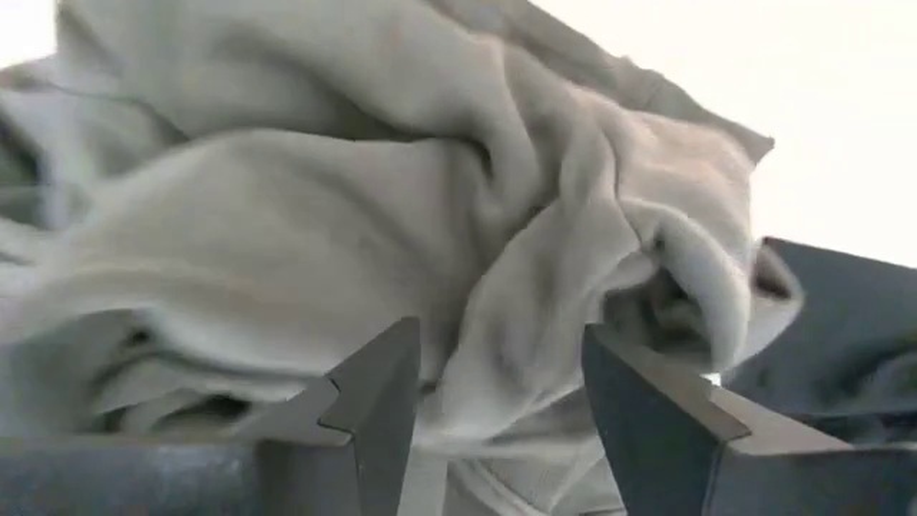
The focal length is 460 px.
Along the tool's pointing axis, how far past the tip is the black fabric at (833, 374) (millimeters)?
Approximately 118 mm.
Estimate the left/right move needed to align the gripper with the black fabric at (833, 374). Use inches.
Roughly 8 in right for the black fabric at (833, 374).
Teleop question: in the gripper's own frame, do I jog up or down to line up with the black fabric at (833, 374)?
To aim directly at the black fabric at (833, 374), the end effector must shift, in its own frame, down.
